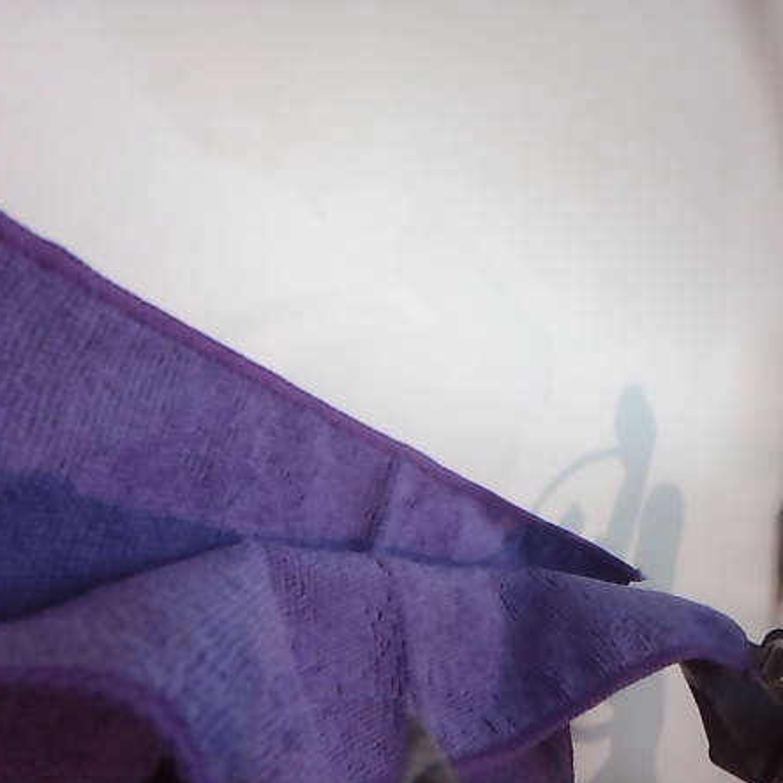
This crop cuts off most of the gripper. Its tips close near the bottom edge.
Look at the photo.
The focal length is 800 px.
Verify: TCP axis passes within 1 inch of the cloth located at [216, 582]. Answer in JSON.
Answer:
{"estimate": false}
how much further does the gripper need to advance to be level with the cloth
Give it in inches. Answer in JSON.
Answer:
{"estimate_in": 2.5}
